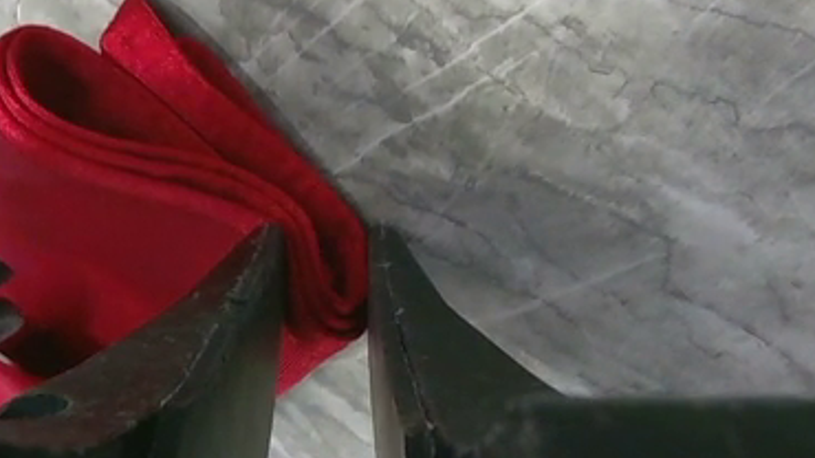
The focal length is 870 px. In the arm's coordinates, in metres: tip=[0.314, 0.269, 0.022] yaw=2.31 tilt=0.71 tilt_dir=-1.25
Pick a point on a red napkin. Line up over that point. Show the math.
Red napkin: pixel (133, 164)
Spot straight below the gripper: (322, 250)
Gap right in the image ≈ -0.031 m
Gap up in the image ≈ 0.012 m
Image right, in the arm's axes = (cos(yaw), sin(yaw)) = (cos(2.31), sin(2.31)) = (-0.674, 0.739)
Image up, in the arm's axes = (-sin(yaw), cos(yaw)) = (-0.739, -0.674)
Move = gap right · image right + gap up · image up = -0.031 · (-0.674, 0.739) + 0.012 · (-0.739, -0.674) = (0.012, -0.031) m
Goal = tip + move = (0.314, 0.269) + (0.012, -0.031) = (0.326, 0.238) m
Distance to move = √(0.012² + (-0.031)²) = 0.033 m
Lined up before moving (within 0.02 m)? 0.033 ≥ 0.02, so no
